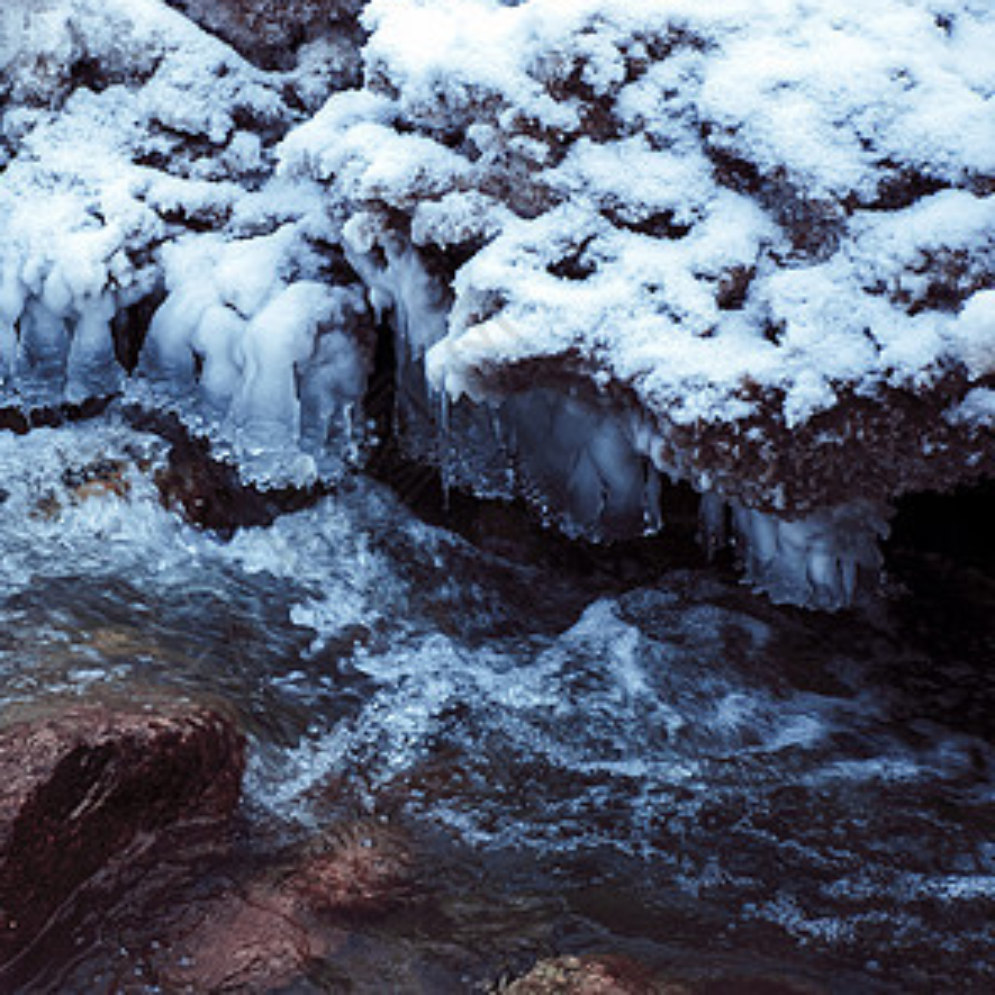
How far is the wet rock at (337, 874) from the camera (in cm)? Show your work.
Edges: (282, 869), (411, 869)
Physical size ≈ 28.4 cm
Apparent size = 411 - 282 = 129 px
Focal length ≈ 1300 px
Distance from the camera = focal length · physical size / apparent size = 1300 · 28.4 / 129 = 286.2 cm
